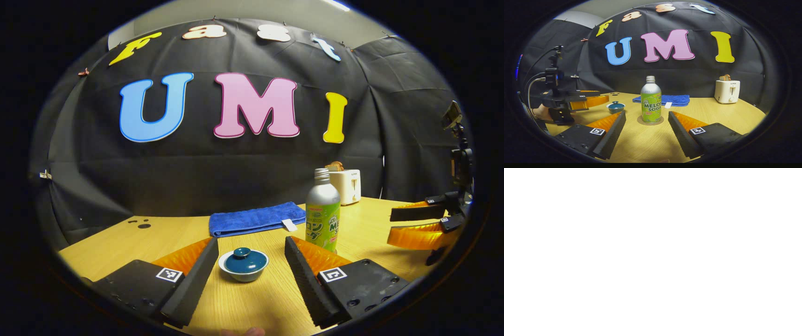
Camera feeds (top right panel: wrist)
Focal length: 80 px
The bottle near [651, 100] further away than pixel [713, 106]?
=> no
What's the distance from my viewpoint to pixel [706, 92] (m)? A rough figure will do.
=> 0.52
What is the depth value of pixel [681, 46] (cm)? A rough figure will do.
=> 49
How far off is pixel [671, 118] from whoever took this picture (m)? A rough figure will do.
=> 0.13
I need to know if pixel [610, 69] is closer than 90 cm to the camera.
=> yes
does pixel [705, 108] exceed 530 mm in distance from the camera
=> no
